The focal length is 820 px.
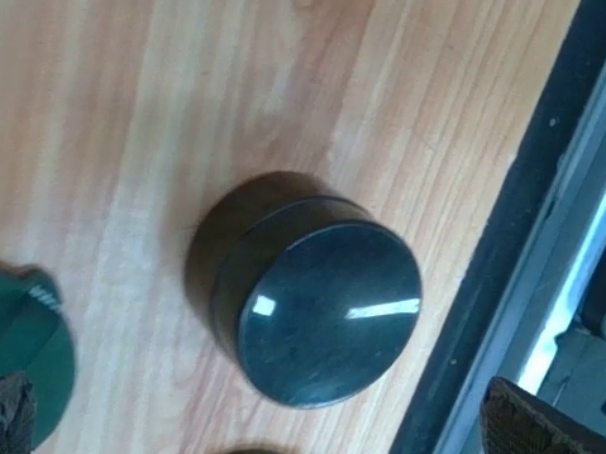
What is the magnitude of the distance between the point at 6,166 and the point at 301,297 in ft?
0.214

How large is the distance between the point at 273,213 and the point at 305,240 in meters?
0.014

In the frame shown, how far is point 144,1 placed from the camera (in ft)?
0.540

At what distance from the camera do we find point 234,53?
0.177 m

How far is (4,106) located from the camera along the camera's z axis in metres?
0.159

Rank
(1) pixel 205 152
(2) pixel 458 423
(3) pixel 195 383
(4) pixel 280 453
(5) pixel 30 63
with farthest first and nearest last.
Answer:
(2) pixel 458 423
(4) pixel 280 453
(3) pixel 195 383
(1) pixel 205 152
(5) pixel 30 63

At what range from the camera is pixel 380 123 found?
7.88 inches

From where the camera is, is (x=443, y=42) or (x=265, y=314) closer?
(x=265, y=314)

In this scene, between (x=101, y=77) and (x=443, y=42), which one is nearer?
(x=101, y=77)

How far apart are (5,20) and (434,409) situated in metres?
0.169

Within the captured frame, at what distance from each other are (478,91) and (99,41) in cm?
9.6

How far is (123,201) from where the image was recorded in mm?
178

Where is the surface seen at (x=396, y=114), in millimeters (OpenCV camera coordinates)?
(22, -27, 201)

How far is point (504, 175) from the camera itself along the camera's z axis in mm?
224

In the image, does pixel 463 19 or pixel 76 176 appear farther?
pixel 463 19

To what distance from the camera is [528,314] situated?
10.04 inches

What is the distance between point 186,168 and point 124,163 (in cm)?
1.4

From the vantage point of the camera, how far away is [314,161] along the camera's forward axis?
0.196 m

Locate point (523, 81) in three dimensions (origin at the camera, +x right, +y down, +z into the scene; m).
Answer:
(0.055, -0.036, 0.215)

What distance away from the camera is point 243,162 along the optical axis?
0.614 feet

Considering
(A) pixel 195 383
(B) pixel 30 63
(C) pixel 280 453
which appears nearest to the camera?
(B) pixel 30 63

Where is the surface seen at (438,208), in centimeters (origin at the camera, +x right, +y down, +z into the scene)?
(3.5, -0.5, 21.8)

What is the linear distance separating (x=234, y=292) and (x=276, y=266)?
0.011 m
